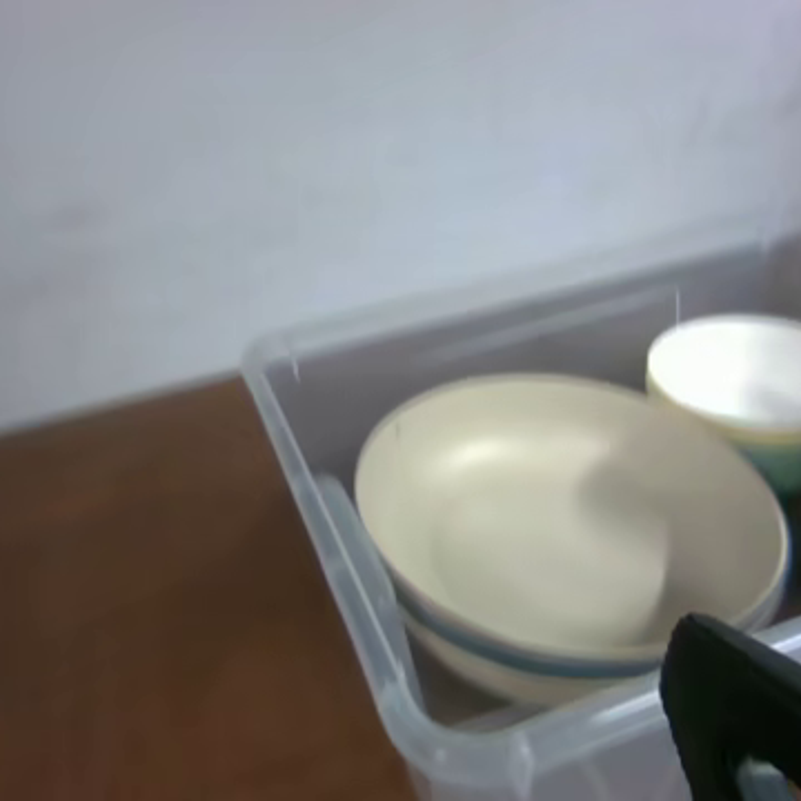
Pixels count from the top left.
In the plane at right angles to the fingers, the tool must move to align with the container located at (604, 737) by 8 cm to the right and 10 cm down.
